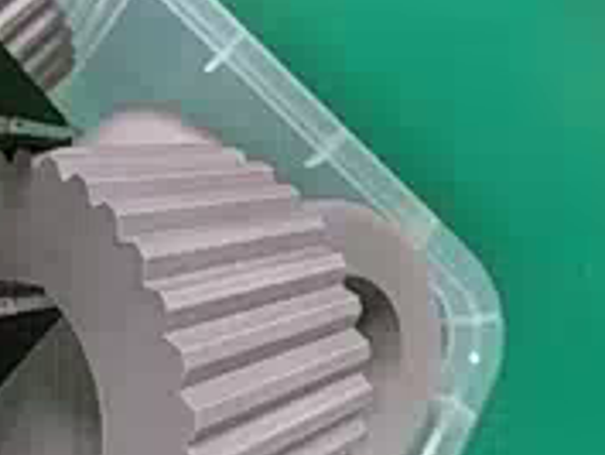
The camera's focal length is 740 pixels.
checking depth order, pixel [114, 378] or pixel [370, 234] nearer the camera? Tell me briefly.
The nearer to the camera, of pixel [114, 378] and pixel [370, 234], is pixel [114, 378].
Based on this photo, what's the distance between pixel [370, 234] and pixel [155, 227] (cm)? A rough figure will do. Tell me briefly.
The actual distance between pixel [370, 234] and pixel [155, 227] is close to 12 centimetres.
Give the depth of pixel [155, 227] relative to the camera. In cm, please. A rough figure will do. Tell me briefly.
From the lens, pixel [155, 227] is about 15 centimetres away.
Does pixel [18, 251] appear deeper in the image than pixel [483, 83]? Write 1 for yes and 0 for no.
0
